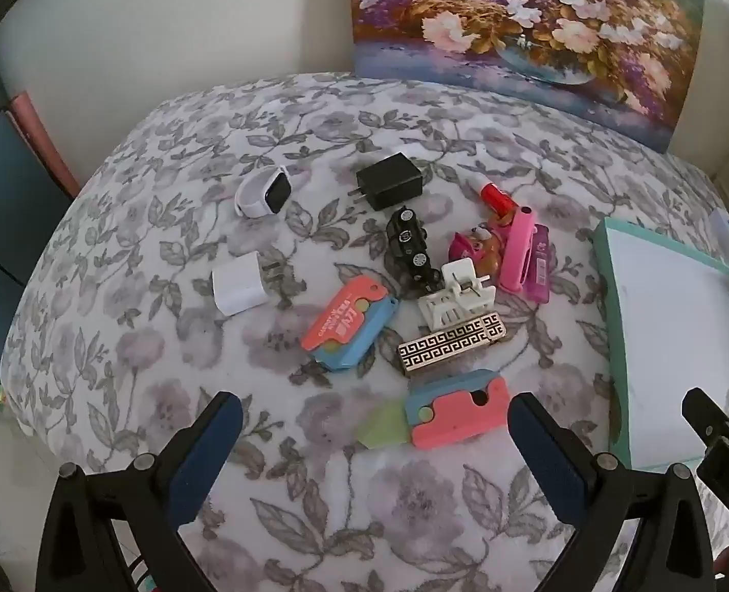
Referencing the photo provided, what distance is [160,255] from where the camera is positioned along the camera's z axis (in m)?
0.292

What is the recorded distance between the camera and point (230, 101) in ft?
1.493

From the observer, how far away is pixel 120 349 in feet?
0.795

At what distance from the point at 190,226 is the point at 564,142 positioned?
0.490m

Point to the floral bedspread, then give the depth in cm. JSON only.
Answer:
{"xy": [323, 515], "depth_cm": 17.3}

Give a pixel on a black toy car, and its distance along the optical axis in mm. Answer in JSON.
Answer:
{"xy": [413, 245], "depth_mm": 231}

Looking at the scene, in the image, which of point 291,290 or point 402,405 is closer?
point 402,405

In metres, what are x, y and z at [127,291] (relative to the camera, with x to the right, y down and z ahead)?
(-0.262, -0.007, 0.275)

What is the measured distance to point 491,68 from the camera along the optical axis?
1.216 ft

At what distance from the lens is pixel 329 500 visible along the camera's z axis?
178 millimetres

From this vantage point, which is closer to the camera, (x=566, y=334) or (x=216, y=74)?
(x=566, y=334)

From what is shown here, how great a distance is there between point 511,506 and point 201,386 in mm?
250

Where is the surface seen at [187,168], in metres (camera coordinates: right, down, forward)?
(-0.248, -0.179, 0.364)

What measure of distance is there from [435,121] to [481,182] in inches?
5.03

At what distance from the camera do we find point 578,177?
0.301 metres

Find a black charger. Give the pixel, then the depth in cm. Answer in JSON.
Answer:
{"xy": [389, 181], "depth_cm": 27.3}

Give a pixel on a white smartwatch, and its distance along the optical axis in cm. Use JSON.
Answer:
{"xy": [262, 190], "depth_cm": 27.6}

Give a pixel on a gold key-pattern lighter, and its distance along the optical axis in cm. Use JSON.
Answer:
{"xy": [451, 344], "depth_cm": 20.9}

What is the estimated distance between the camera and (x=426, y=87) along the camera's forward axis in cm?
41.0

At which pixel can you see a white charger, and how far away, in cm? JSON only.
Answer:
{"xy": [238, 283], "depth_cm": 23.4}

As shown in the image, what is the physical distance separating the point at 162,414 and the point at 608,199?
0.517 metres

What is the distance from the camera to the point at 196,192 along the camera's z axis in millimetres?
333

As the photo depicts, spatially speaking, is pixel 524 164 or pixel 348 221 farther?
pixel 524 164
